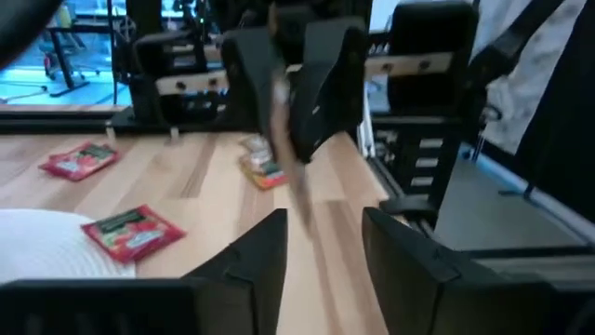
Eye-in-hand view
[request] When you look at this photo, can you tell me which of the two, the spot at 197,83 or the spot at 240,161, is positioned farther away from the camera that took it? Answer in JSON.
[reply] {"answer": "spot at 240,161"}
[request] When you look at this photo, can you tell me which of the two, the spot at 354,277 or the spot at 462,219, is positioned farther away from the camera that took it? Answer in JSON.
[reply] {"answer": "spot at 462,219"}
[request] When you look at this photo, can you tell me which of the two, the spot at 203,221 or the spot at 517,251, is positioned farther away from the camera that took it? Answer in JSON.
[reply] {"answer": "spot at 517,251"}
